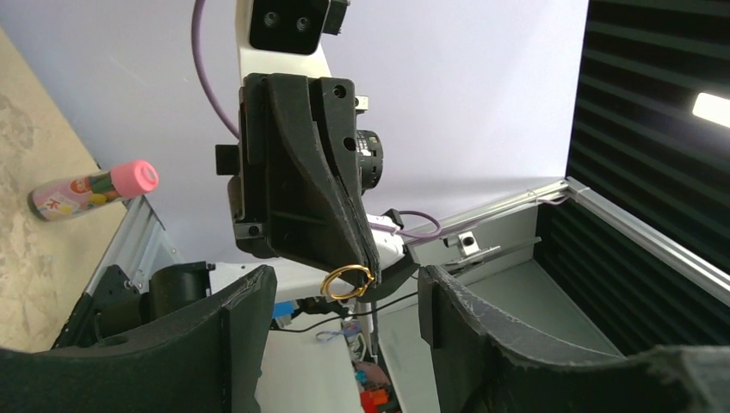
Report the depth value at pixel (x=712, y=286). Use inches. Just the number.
24.2
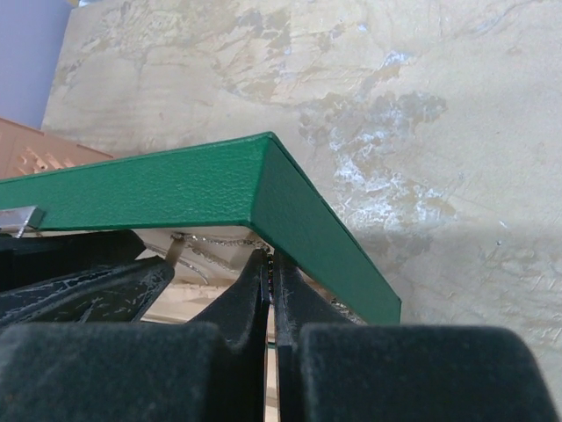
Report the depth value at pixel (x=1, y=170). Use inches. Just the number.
12.7
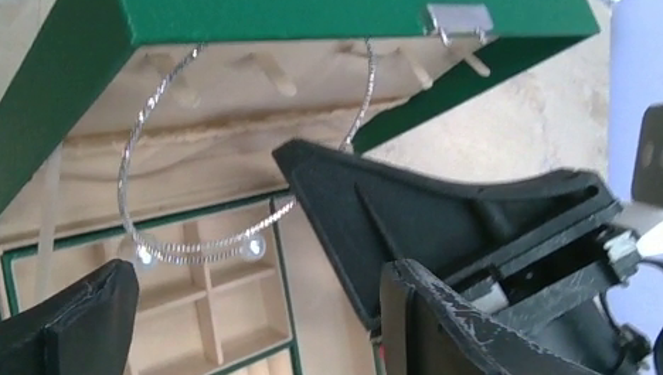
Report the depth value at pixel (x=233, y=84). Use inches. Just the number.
9.0
